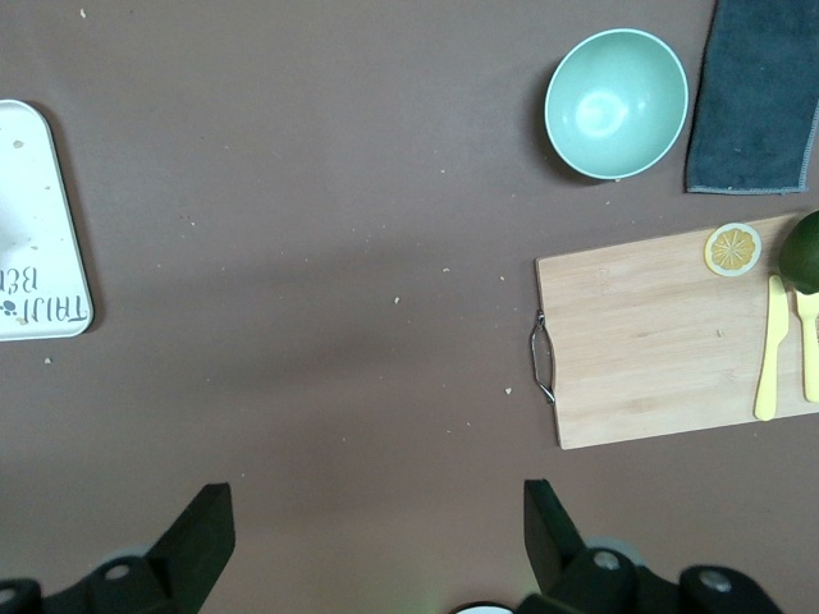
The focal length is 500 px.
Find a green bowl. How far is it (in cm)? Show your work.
Location: (616, 111)
Endpoints: (616, 30), (616, 178)
Apparent size = 178 - 30 = 148 px
True size ≈ 13.5 cm
Depth = focal length * true size / apparent size = 500 * 13.5 / 148 = 45.6 cm
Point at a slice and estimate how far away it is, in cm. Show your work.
Location: (735, 243)
Endpoints: (705, 250), (760, 250)
Apparent size = 760 - 705 = 55 px
True size ≈ 5.9 cm
Depth = focal length * true size / apparent size = 500 * 5.9 / 55 = 53.6 cm
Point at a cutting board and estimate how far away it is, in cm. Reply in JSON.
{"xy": [658, 338], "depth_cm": 56.0}
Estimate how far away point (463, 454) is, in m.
0.617
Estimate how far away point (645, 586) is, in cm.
10.0
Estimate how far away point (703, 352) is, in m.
0.562
